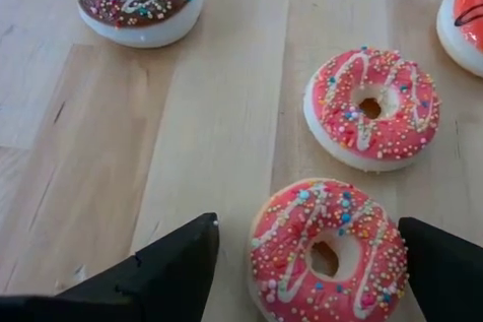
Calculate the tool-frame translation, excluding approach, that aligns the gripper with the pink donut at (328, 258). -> right: 0.2 inches, then down: 0.3 inches
